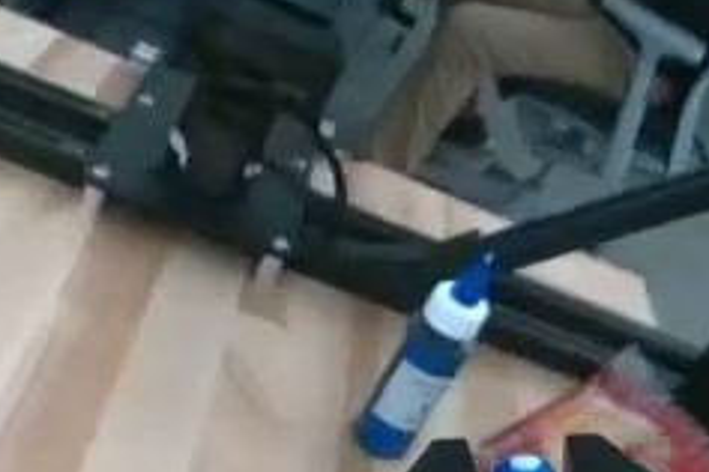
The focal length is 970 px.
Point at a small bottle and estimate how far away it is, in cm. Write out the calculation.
Location: (447, 324)
Endpoints: (371, 455), (489, 254)
Span in pixels = √((489 − 371)² + (455 − 254)²) = 233 px
True span ≈ 11.7 cm
Depth = focal length × true span / span in pixels = 970 × 11.7 / 233 = 48.7 cm
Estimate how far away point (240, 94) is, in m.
0.534
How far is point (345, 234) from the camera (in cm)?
61.6
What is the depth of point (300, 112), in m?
0.545
